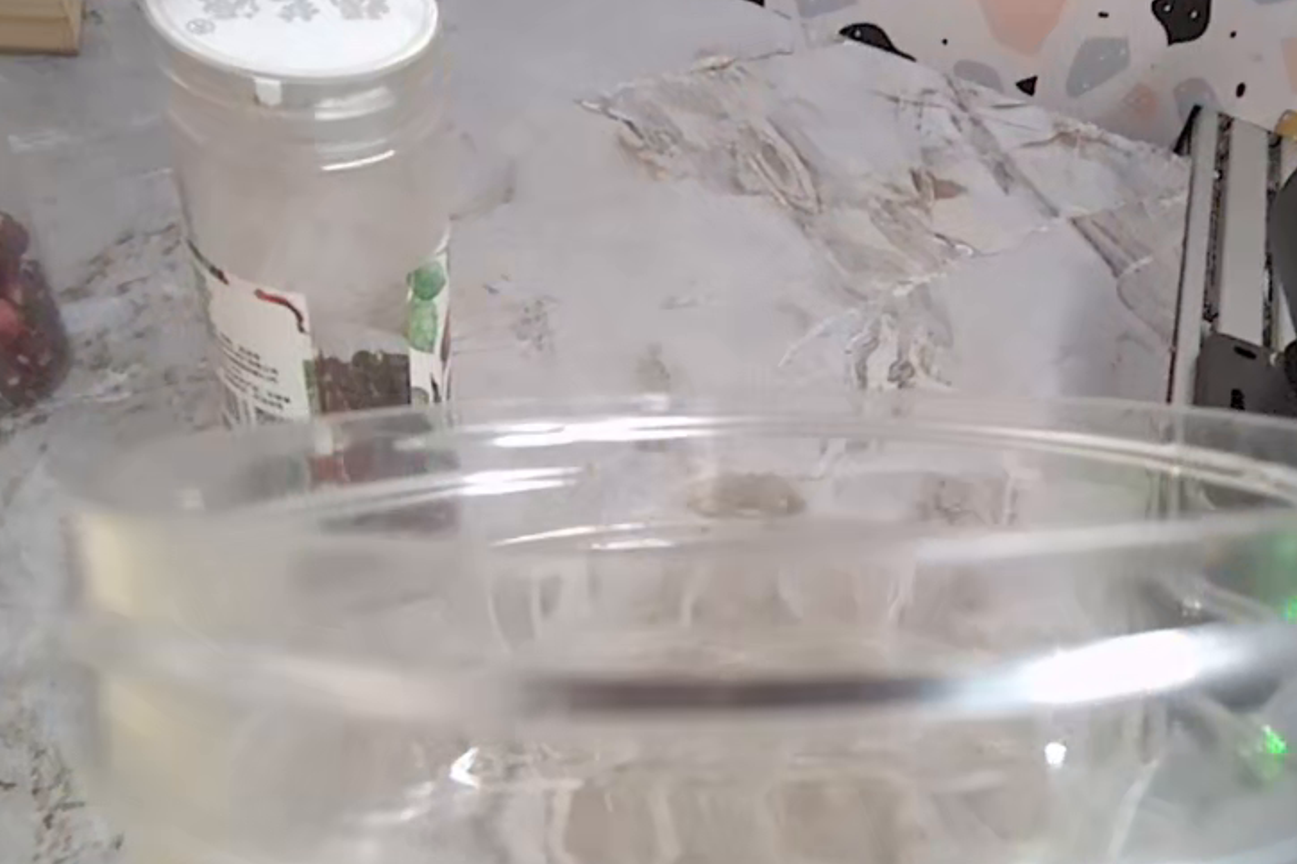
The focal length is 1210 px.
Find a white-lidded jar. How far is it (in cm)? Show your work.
Position in the image: (294, 20)
Endpoints: (180, 185), (453, 149)
Apparent span = √((453 − 180)² + (185 − 149)²) = 275 px
True span ≈ 6.4 cm
Distance from the camera = focal length × true span ÷ apparent span = 1210 × 6.4 ÷ 275 = 28.2 cm
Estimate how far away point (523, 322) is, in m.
0.478
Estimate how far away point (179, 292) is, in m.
0.453
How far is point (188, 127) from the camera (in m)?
0.277
